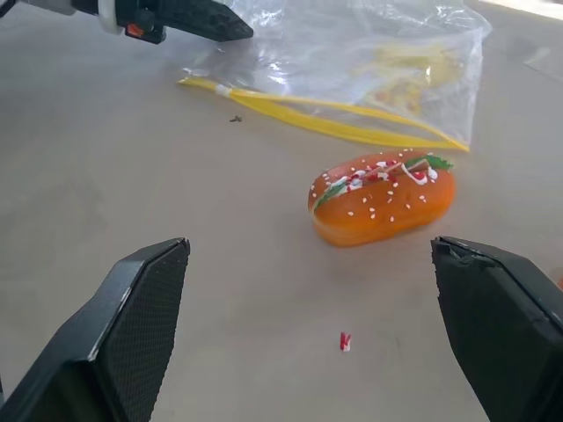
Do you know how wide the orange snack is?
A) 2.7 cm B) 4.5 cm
B)
